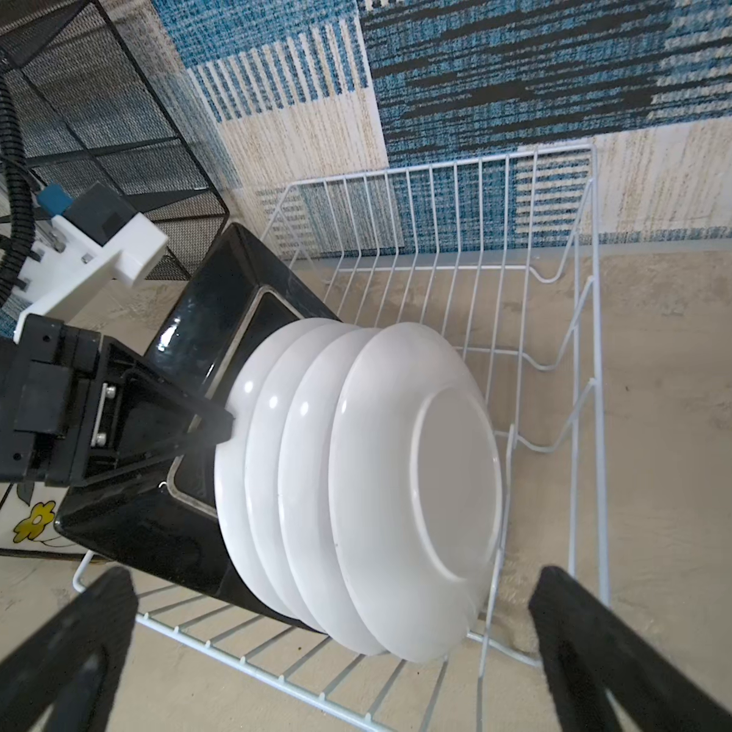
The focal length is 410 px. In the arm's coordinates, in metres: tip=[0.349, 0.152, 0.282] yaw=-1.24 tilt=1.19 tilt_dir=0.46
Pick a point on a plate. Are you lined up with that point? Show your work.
Plate: at (416, 481)
Going straight down, the gripper lands at: (450, 688)
Gap right in the image ≈ 0.011 m (as if seen from straight overhead; perspective puts the point's pixel left of the landing spot)
Gap up in the image ≈ 0.075 m
Image right, in the arm's axes = (cos(yaw), sin(yaw)) = (cos(-1.24), sin(-1.24)) = (0.325, -0.946)
Image up, in the arm's axes = (-sin(yaw), cos(yaw)) = (0.946, 0.325)
Move = gap right * image right + gap up * image up = 0.011 * (0.325, -0.946) + 0.075 * (0.946, 0.325) = (0.075, 0.014) m
Goal = tip + move = (0.349, 0.152) + (0.075, 0.014) = (0.424, 0.166) m
Distance to move = sqrt(0.075^2 + 0.014^2) = 0.076 m
Lined up (within 0.02 m)? 0.076 >= 0.02, so no
